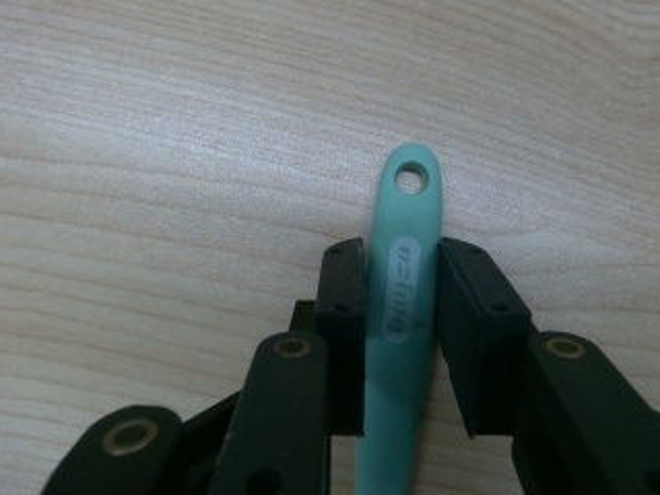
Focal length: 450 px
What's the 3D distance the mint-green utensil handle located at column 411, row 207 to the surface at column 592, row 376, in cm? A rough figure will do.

4

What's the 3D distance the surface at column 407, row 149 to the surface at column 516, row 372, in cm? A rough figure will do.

6

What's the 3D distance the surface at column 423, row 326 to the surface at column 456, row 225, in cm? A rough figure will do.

3

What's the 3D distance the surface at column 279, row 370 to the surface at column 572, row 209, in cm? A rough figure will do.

8

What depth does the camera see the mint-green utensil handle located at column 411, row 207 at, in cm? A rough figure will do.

9

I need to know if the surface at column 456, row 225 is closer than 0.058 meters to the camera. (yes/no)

no

